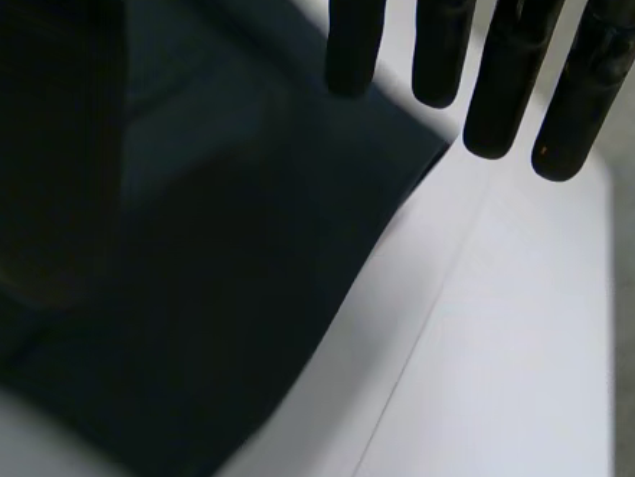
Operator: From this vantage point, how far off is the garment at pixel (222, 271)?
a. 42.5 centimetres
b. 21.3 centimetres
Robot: b. 21.3 centimetres
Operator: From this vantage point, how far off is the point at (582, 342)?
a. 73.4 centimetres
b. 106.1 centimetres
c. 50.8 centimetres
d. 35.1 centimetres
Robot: d. 35.1 centimetres
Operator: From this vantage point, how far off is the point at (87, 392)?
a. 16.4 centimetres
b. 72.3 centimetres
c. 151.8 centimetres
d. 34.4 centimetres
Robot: a. 16.4 centimetres
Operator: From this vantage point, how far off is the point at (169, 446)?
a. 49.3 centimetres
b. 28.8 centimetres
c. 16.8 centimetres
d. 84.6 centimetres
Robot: c. 16.8 centimetres
